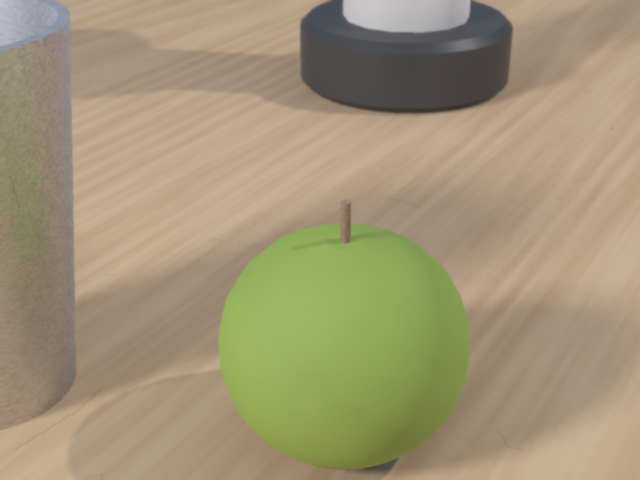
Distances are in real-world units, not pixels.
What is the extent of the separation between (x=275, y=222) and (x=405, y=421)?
160 millimetres

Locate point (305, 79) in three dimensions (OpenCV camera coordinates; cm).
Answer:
(-0.7, -8.3, 49.8)

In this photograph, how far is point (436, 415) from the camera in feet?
0.732

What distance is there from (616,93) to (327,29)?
0.153 m

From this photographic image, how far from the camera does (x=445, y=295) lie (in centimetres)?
22.5

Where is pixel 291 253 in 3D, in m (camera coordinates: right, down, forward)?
(-0.007, 0.003, 0.225)

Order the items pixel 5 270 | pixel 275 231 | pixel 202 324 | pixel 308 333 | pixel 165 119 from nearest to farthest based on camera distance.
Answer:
pixel 308 333, pixel 5 270, pixel 202 324, pixel 275 231, pixel 165 119

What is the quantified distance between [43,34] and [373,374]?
106 mm

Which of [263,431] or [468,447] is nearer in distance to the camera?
[263,431]

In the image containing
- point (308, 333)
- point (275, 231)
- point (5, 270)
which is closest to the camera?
point (308, 333)

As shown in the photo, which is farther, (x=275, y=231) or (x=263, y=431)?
(x=275, y=231)

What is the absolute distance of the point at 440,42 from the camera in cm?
45.6

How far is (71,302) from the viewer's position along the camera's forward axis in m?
0.261

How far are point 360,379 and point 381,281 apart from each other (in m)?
0.023

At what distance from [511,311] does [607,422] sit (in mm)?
59

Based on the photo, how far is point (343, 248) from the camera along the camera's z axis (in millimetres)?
224

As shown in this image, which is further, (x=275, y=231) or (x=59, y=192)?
(x=275, y=231)

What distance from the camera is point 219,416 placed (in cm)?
26.1

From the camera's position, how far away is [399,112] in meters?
0.470

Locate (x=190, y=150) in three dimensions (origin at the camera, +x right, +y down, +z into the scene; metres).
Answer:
(-0.058, -0.040, 0.429)

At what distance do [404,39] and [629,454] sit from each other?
264 mm

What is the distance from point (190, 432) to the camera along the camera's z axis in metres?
0.255

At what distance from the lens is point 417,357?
0.701ft
